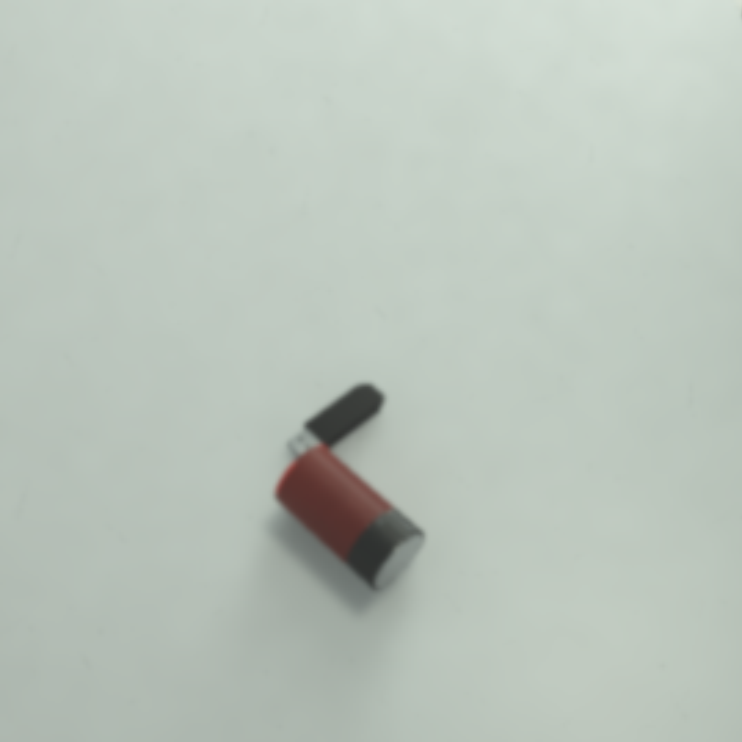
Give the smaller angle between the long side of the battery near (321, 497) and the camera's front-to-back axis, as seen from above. 47°
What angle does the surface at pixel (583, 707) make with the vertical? 90°
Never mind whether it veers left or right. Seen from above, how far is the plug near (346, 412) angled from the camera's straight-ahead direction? 47°
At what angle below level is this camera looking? 56°
